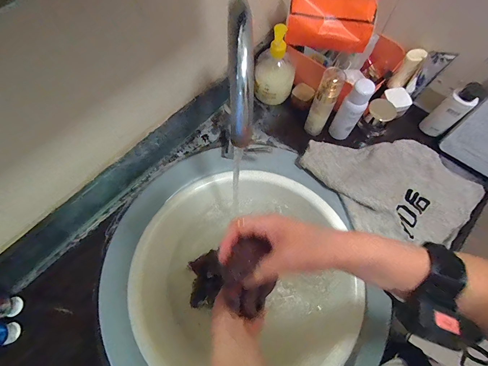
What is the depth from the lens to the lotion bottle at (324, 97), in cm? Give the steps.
Opposite edges: (338, 67), (310, 135)
Physical size across the view ≈ 14.3 cm
Size in the image = √((338 − 310)² + (135 − 67)²) = 74 px
Focal length ≈ 270 px
Depth = focal length × physical size ÷ size in the image = 270 × 14.3 ÷ 74 = 52.2 cm
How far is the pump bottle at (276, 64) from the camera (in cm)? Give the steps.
Opposite edges: (277, 24), (276, 105)
Physical size across the view ≈ 17.0 cm
Size in the image = √((277 − 276)² + (105 − 24)²) = 81 px
Depth = focal length × physical size ÷ size in the image = 270 × 17.0 ÷ 81 = 56.7 cm
